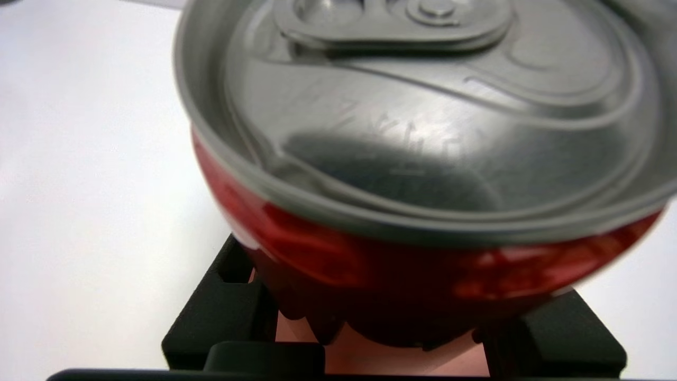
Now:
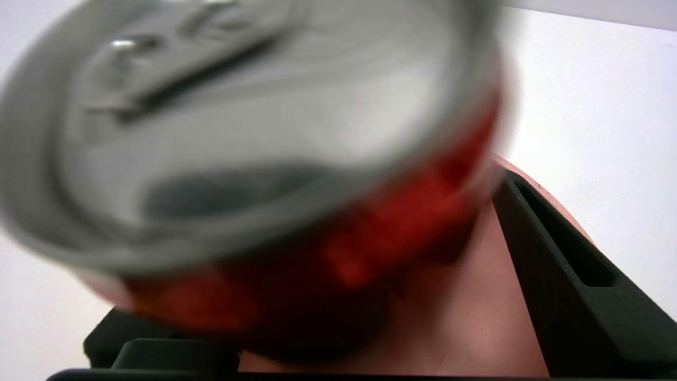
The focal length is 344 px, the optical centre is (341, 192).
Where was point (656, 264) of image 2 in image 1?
[604, 282]
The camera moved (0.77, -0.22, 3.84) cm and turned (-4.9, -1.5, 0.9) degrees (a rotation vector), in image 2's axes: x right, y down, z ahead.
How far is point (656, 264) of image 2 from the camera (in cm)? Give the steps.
Match in image 1: (604, 282)
Lens distortion: small
Corrected for the turn = (604, 282) rotated by (4.9, 1.5, -0.9) degrees = (615, 249)
Parallax in x = 615 - 656 = -41 px
Pixels from centre = 615 - 341 = 274 px
Depth = (focal length * move right - pixels from centre * move ahead) / parallax = (344 * 0.77 - 274 * 3.84) / (-41) = (264.88 - 1052.16) / (-41) = -787.28 / (-41) = 19.2 cm
